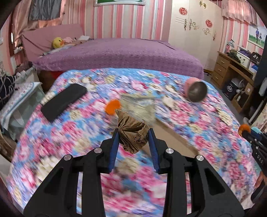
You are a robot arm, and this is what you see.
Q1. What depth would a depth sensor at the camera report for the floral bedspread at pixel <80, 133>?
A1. 192 mm

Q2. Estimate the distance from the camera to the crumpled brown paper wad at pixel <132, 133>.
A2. 113 mm

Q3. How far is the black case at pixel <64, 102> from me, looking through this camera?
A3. 239 mm

